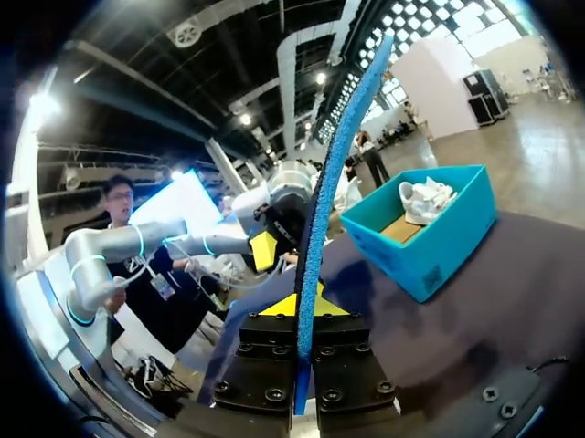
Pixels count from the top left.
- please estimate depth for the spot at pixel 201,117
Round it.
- About 478 centimetres.
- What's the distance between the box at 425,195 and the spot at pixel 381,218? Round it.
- Estimated: 22 centimetres.
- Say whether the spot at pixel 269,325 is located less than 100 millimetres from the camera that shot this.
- Yes.
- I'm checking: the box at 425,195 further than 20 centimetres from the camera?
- Yes.
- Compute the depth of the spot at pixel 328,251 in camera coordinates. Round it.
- The camera is 80 centimetres from the spot at pixel 328,251.
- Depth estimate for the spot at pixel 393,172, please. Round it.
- I'd say 404 centimetres.
